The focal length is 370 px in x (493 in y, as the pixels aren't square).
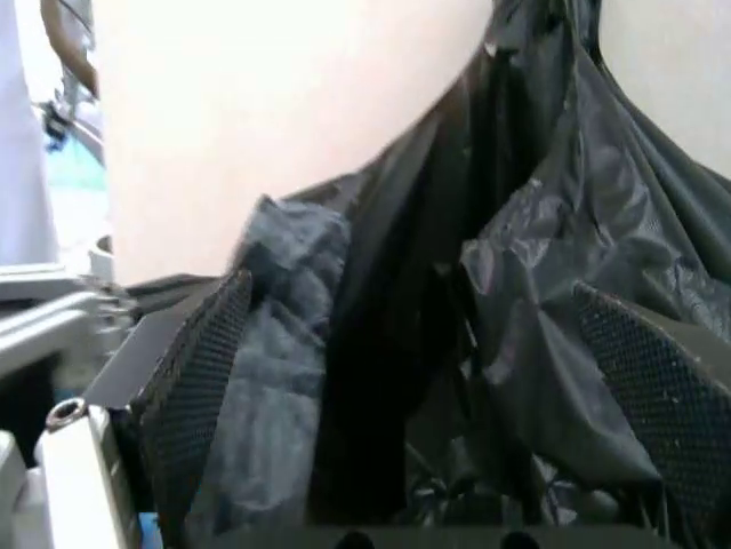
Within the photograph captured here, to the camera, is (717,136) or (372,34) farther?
(372,34)

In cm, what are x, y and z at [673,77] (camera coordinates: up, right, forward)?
(9.1, 19.0, 22.2)

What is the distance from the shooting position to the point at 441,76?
0.943 ft

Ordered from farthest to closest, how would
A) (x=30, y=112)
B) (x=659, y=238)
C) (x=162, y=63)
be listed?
(x=30, y=112) → (x=162, y=63) → (x=659, y=238)

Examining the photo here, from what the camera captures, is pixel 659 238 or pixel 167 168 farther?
pixel 167 168

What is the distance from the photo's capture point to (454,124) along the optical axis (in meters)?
0.239

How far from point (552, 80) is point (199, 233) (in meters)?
0.400

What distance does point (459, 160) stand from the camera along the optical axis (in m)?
0.240

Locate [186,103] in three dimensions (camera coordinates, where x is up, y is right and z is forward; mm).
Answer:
(153, -203, 434)

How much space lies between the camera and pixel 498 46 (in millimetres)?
228

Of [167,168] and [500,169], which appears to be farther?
[167,168]

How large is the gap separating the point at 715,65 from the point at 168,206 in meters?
0.531

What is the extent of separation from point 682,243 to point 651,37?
0.116 m

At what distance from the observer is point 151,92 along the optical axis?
1.513 feet

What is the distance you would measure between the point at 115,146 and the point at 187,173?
153mm

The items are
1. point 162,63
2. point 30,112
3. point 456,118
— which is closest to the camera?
point 456,118

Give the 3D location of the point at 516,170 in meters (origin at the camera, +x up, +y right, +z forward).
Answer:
(0.051, 0.100, 0.235)

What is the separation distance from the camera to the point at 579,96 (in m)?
0.207

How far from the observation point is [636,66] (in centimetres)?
23.0

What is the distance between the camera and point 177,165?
0.461m

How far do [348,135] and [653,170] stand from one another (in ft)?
0.741

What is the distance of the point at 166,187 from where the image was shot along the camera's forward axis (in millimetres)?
478

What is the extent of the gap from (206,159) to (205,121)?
0.104 feet
